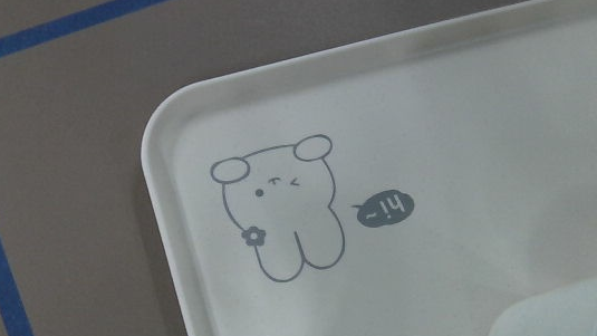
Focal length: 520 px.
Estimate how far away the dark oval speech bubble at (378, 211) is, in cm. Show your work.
Physical size ≈ 2.7 cm
Opposite edges: (359, 219), (410, 199)
Size in pixels = sqrt((410 - 359)^2 + (219 - 199)^2) = 55 px
Depth = focal length * physical size / size in pixels = 520 * 2.7 / 55 = 25.5 cm
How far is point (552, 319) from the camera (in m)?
0.200
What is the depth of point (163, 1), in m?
0.262
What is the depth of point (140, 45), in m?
0.256
